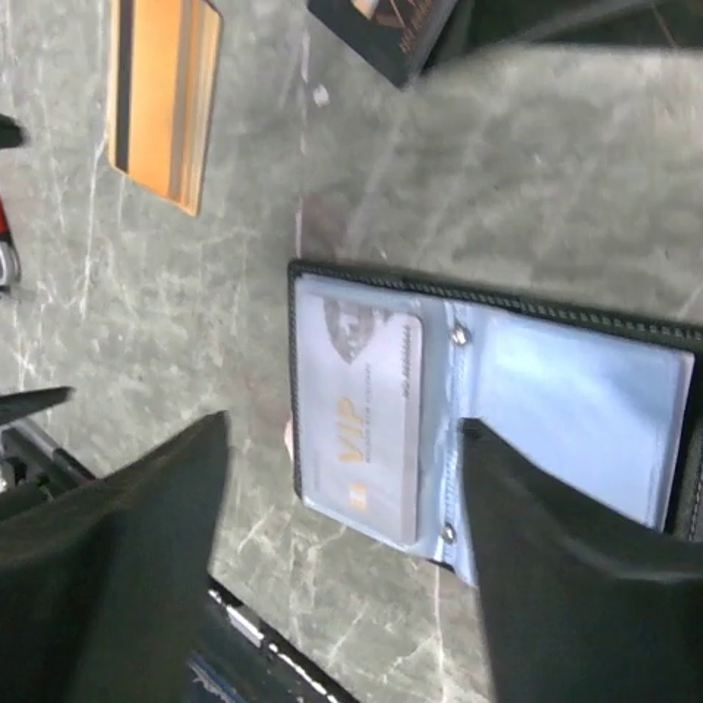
### Dragging the mouse pointer from the silver card near (359,340) to the orange-gold card near (164,30) in this image, which way would it move, left or right?
[A] right
[B] left
B

### If a plate must go to the left of both the orange-gold card near (164,30) and the silver card near (359,340) in the image, which one must it go beside, the silver card near (359,340) or the orange-gold card near (164,30)?
[A] the silver card
[B] the orange-gold card
B

